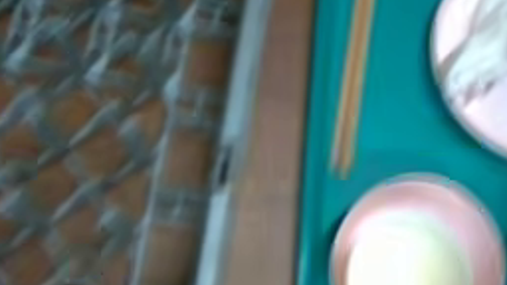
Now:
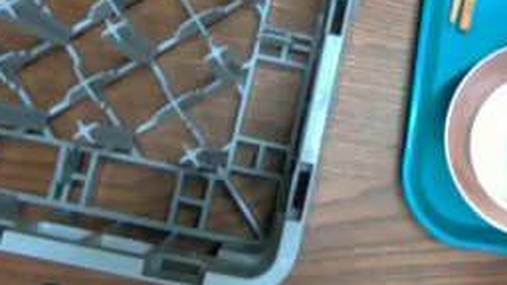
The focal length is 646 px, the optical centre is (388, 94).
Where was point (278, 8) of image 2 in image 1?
[169, 169]
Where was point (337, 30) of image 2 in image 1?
[225, 185]
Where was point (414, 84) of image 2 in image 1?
[302, 228]
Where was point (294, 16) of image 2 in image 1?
[184, 175]
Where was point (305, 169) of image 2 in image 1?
out of view
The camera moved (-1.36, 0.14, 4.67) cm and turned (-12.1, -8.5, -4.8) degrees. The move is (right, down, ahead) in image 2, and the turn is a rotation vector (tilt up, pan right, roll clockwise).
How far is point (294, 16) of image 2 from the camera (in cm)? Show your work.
Match in image 1: (184, 175)
Lens distortion: small
Corrected for the turn = (184, 175) rotated by (12.1, 8.5, 4.8) degrees = (286, 25)
Shift in y = 25 − 16 = 9 px, too small to triangulate
Estimated depth ≈ 41.6 cm
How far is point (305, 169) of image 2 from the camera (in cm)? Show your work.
Match in image 1: out of view, so can't triangulate
Estimated depth ≈ 32.1 cm
